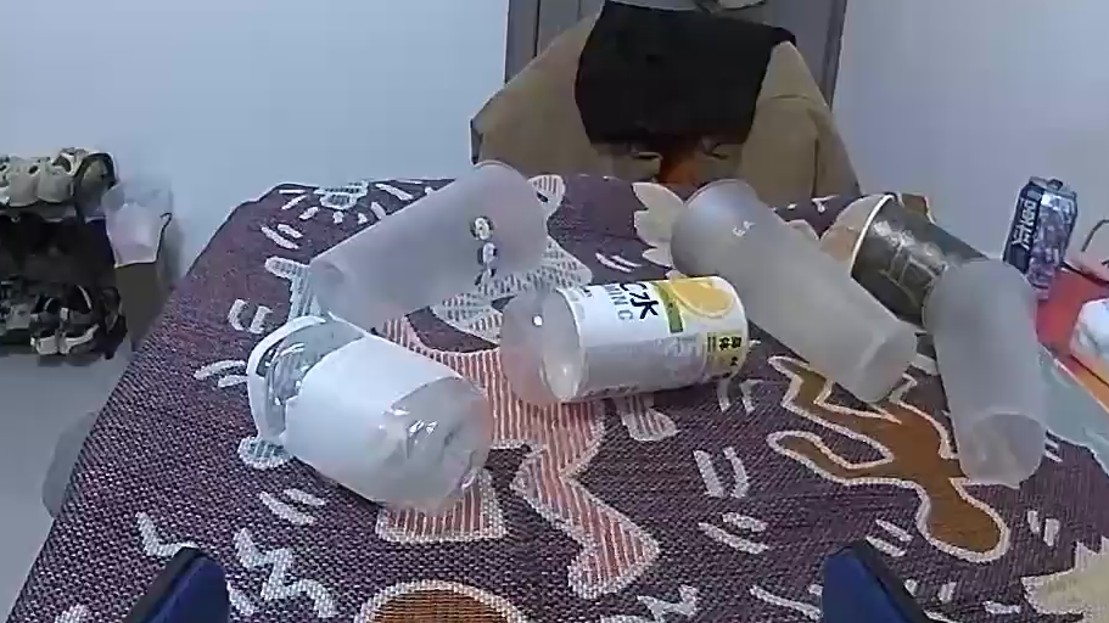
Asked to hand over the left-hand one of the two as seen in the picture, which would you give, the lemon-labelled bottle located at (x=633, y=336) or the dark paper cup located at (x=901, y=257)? the lemon-labelled bottle
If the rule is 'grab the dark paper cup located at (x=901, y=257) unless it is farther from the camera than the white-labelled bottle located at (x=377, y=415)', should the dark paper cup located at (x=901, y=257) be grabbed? no
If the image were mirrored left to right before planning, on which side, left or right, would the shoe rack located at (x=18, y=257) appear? right
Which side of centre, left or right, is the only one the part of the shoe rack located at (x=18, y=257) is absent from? right
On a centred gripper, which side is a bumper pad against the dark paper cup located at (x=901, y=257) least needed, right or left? left
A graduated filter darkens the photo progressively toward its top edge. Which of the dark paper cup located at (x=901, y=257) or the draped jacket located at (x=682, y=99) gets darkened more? the draped jacket
